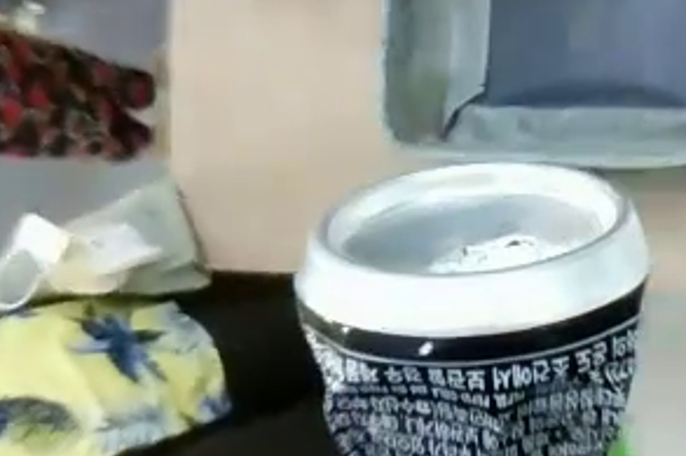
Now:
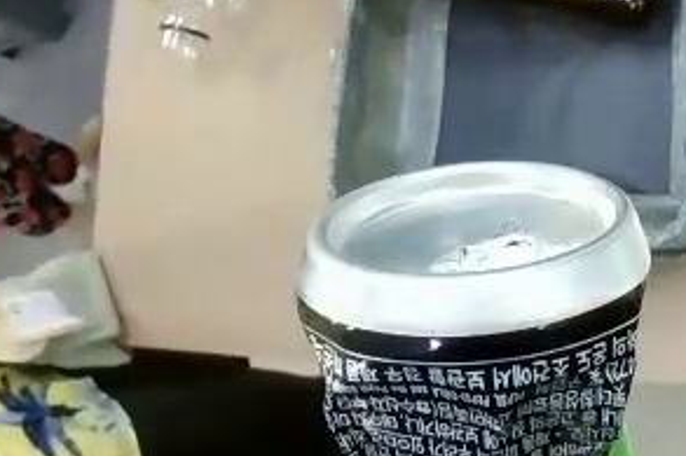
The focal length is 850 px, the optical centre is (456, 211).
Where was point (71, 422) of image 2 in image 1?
[154, 346]
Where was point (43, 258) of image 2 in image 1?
[127, 183]
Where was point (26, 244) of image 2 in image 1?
[110, 170]
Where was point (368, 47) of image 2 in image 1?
out of view
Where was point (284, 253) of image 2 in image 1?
[348, 174]
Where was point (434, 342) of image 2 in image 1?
moved
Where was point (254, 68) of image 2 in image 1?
out of view
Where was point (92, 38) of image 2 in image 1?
out of view
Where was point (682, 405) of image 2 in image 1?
out of view
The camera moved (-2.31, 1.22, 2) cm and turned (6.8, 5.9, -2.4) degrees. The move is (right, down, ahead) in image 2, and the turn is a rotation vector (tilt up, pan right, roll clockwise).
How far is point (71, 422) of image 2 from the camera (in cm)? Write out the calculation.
Same point in image 1: (154, 346)
Lens distortion: too large to triangulate
Estimated depth ≈ 59.5 cm
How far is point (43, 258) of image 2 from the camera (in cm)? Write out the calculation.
Same point in image 1: (127, 183)
Lens distortion: too large to triangulate
Estimated depth ≈ 200.1 cm
